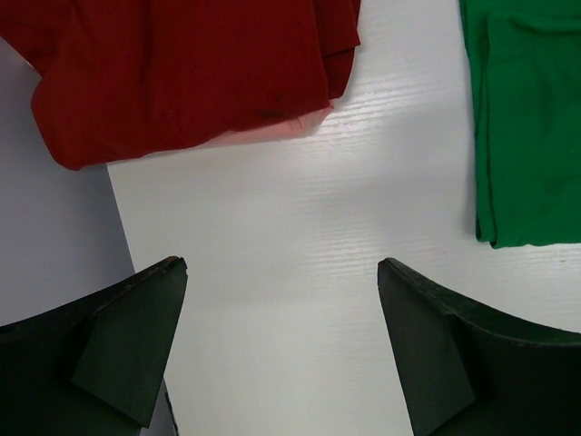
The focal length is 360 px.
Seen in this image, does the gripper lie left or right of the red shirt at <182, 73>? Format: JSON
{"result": "right"}
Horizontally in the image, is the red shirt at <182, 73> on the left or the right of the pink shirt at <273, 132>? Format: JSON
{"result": "left"}
